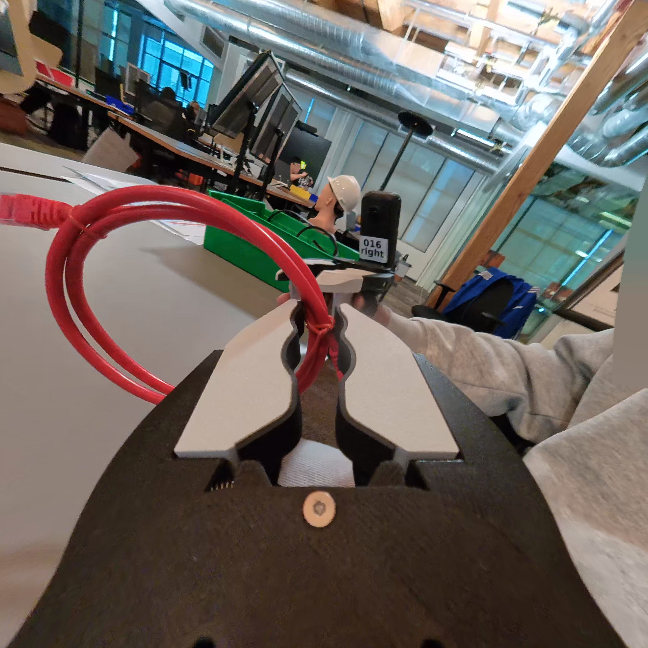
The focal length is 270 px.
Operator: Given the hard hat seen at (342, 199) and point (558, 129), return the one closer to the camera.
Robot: The hard hat seen at (342, 199).
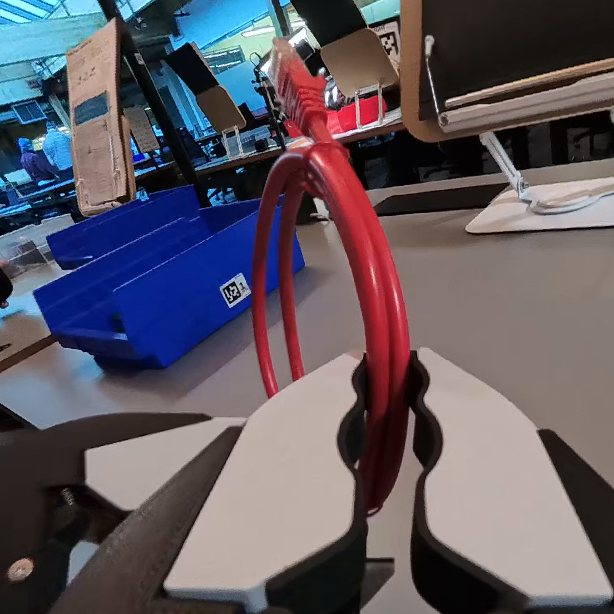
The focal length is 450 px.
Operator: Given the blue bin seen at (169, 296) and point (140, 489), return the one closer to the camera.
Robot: Point (140, 489).
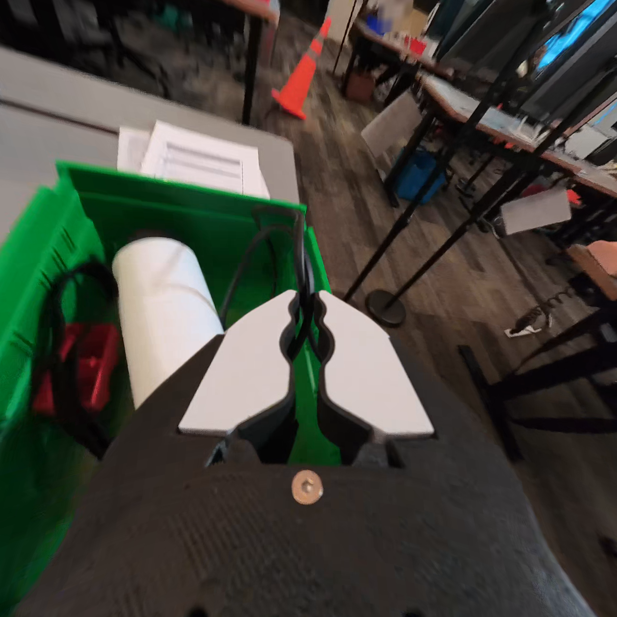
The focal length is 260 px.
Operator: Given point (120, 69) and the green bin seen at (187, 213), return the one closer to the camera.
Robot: The green bin seen at (187, 213).
